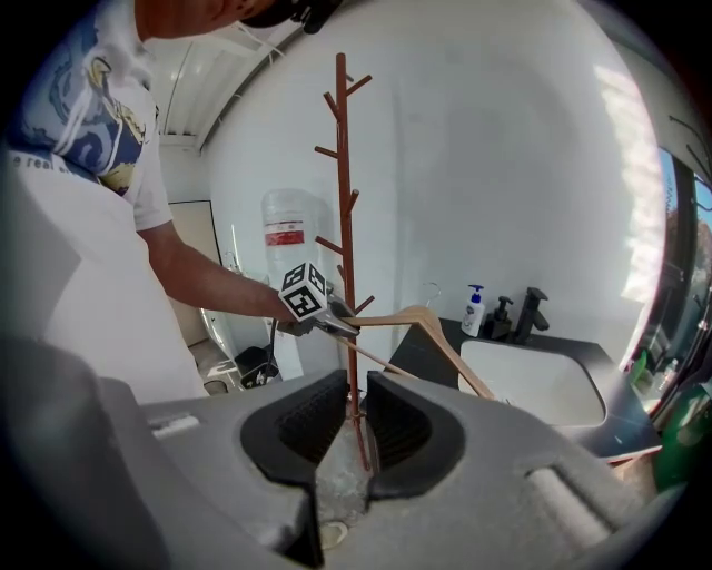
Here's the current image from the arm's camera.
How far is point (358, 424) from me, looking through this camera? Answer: The depth is 75.0 centimeters.
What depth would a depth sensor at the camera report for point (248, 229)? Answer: I'd say 128.2 centimeters.
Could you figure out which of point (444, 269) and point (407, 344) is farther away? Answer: Point (444, 269).
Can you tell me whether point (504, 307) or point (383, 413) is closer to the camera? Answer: Point (383, 413), it seems.
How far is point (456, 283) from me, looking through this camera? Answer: Estimated at 56.9 centimeters.
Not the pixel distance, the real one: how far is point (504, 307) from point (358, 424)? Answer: 87.6 centimeters
